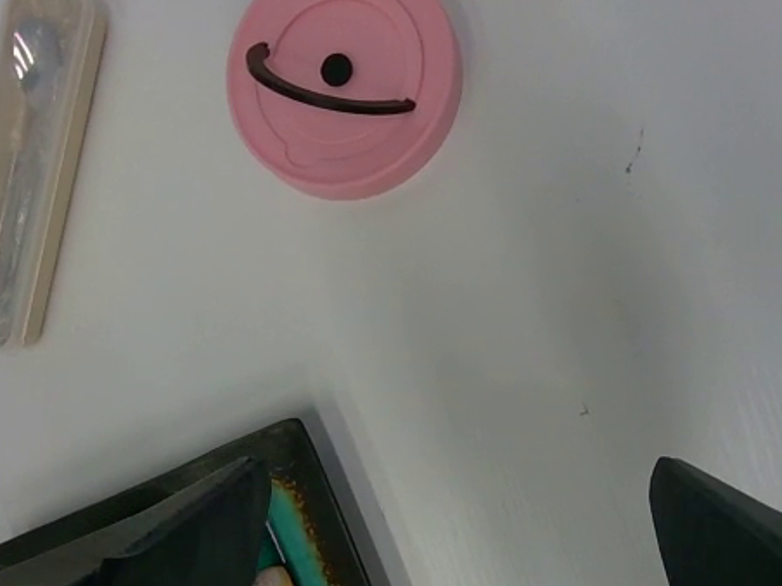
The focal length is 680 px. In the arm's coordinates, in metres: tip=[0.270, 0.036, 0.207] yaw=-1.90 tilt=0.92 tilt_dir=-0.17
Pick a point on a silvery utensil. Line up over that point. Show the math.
Silvery utensil: pixel (25, 132)
Spot straight below the gripper: (542, 436)
Offset right in the image ≈ -0.285 m
Offset up in the image ≈ 0.172 m
Image right, in the arm's axes = (cos(yaw), sin(yaw)) = (cos(-1.90), sin(-1.90)) = (-0.323, -0.946)
Image up, in the arm's axes = (-sin(yaw), cos(yaw)) = (0.946, -0.323)
Move = offset right × image right + offset up × image up = -0.285 × (-0.323, -0.946) + 0.172 × (0.946, -0.323) = (0.255, 0.214) m
Goal = tip + move = (0.270, 0.036) + (0.255, 0.214) = (0.525, 0.250) m
Distance to move = √(0.255² + 0.214²) = 0.333 m
Already lined up (within 0.02 m)? 0.333 ≥ 0.02, so no
